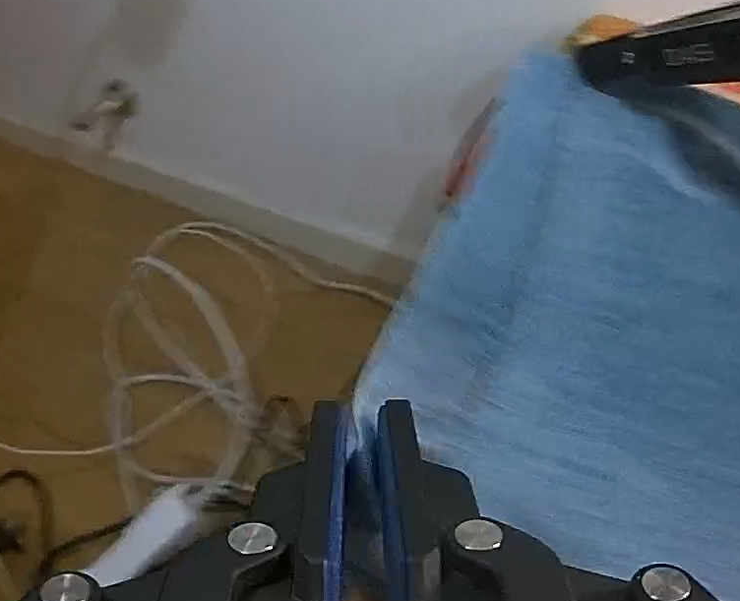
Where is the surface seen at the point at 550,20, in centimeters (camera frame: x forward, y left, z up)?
(39.8, -13.5, 20.5)

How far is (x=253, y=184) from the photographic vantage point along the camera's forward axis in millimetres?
639

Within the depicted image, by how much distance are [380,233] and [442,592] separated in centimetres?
55.4

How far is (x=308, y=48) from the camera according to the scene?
19.55 inches

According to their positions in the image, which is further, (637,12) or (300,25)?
(300,25)

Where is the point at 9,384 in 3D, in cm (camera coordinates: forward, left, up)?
(51.6, 35.4, -8.7)

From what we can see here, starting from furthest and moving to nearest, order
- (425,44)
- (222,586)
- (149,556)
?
1. (425,44)
2. (149,556)
3. (222,586)

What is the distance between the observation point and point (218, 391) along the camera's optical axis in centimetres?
53.7

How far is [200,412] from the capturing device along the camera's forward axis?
523 mm

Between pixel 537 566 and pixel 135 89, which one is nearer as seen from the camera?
pixel 537 566

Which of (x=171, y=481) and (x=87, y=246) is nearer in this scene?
(x=171, y=481)

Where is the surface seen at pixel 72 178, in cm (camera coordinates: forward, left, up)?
(72.3, 39.6, 15.8)

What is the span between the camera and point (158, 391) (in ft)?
1.743

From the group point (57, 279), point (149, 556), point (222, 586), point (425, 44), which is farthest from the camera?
point (57, 279)

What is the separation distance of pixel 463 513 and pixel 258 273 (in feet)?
1.861

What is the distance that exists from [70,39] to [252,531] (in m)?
0.700

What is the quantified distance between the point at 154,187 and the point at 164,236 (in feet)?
0.270

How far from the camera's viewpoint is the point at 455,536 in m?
0.078

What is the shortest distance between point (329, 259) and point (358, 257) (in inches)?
1.40

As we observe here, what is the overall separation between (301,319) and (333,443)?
50.4cm

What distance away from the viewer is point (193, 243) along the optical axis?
2.153 feet

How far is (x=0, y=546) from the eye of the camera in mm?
407

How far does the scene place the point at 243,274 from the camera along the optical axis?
0.634m
